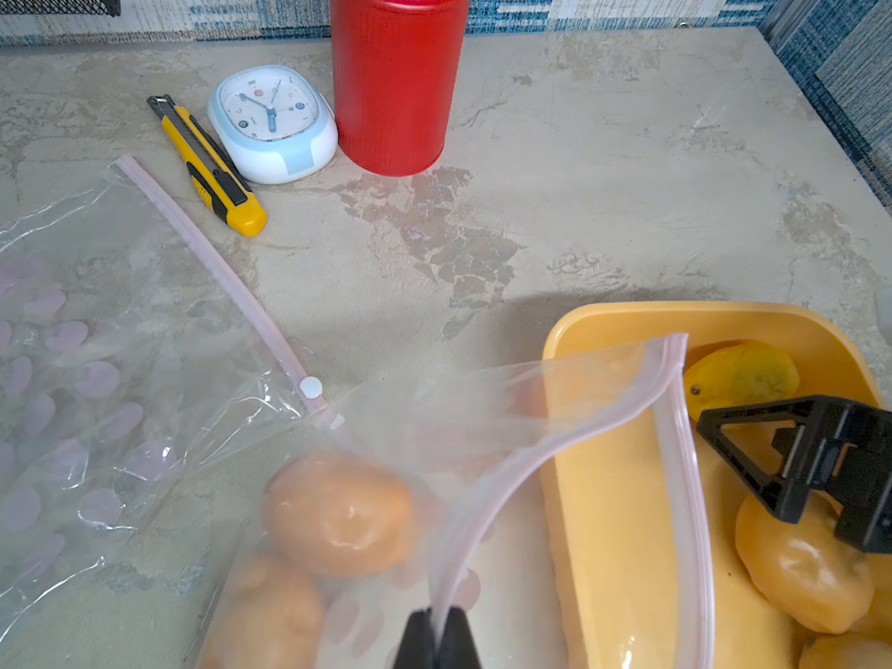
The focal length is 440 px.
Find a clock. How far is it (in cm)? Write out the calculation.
Position in the image: (270, 113)
Opposite edges: (246, 70), (303, 176)
Size in the image = sqrt((303 - 246)**2 + (176 - 70)**2) = 120 px
Actual size ~ 10.5 cm
Distance = focal length * actual size / size in the image = 440 * 10.5 / 120 = 38.5 cm
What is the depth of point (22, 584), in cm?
26.1
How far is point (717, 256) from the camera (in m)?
0.442
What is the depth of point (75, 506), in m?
0.279
